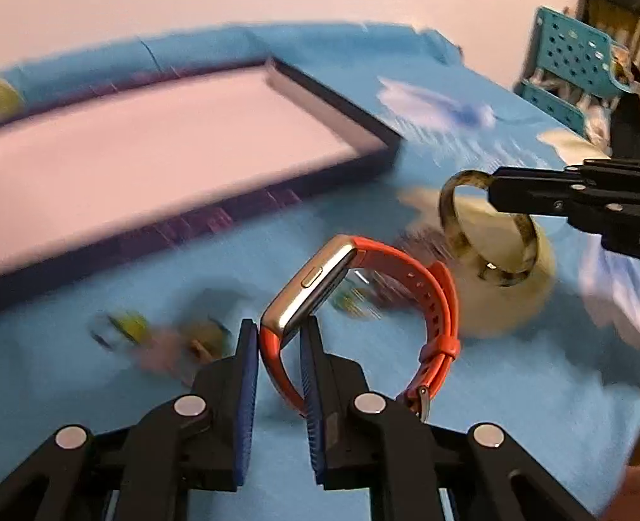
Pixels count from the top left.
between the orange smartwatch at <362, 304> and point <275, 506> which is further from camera the orange smartwatch at <362, 304>
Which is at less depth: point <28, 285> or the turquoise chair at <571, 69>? point <28, 285>
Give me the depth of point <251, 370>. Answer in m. 0.093 metres
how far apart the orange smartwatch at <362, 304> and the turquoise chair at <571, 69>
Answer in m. 0.984 metres
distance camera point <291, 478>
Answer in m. 0.139 metres
